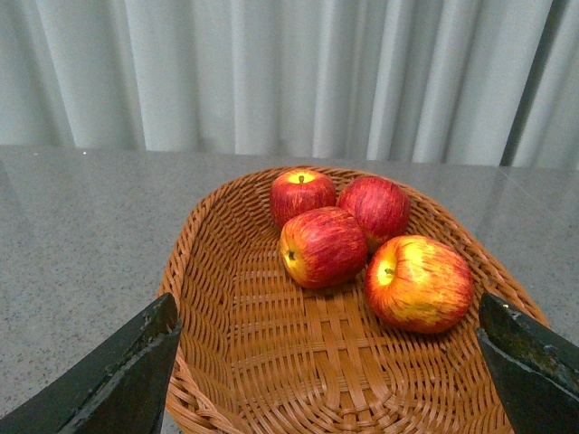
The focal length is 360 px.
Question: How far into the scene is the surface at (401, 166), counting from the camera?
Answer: 24.8 in

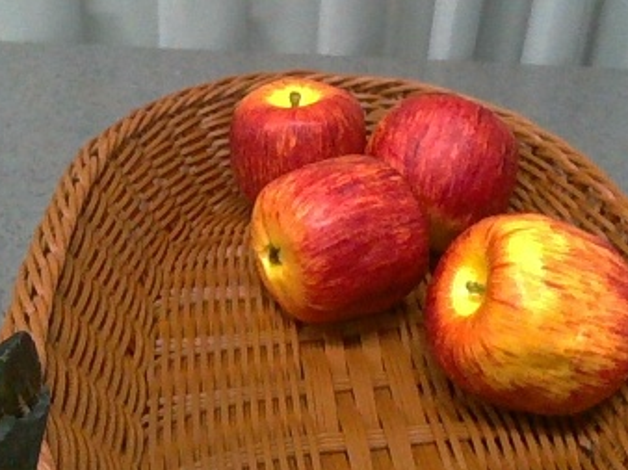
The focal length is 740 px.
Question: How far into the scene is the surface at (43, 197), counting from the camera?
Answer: 16.2 in

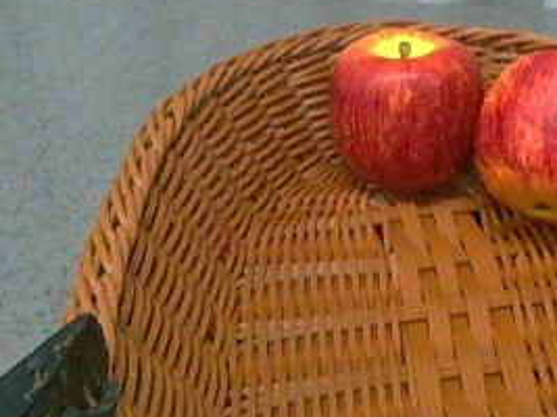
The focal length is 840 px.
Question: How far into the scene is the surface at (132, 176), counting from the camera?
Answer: 11.8 in

